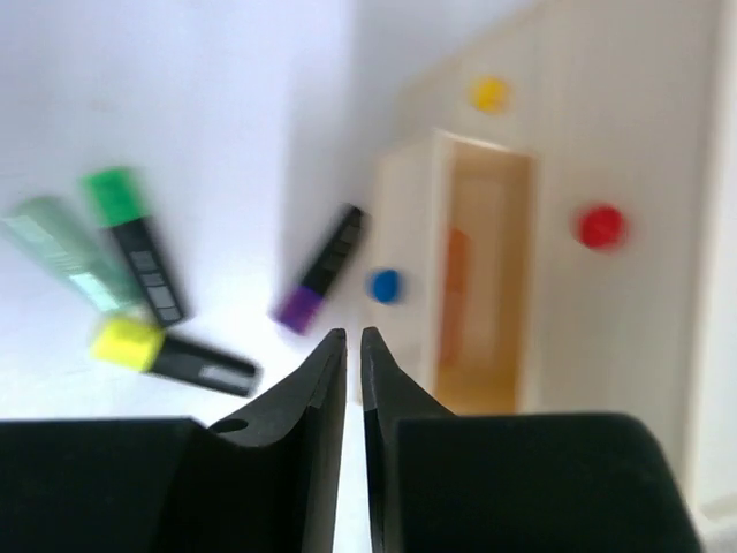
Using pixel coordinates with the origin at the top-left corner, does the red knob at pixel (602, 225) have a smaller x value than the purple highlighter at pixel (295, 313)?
no
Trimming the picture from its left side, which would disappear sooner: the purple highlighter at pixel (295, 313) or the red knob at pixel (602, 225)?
the purple highlighter
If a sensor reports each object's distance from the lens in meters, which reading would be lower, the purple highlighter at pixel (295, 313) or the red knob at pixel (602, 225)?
the red knob
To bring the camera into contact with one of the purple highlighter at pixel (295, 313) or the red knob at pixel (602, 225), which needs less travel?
the red knob
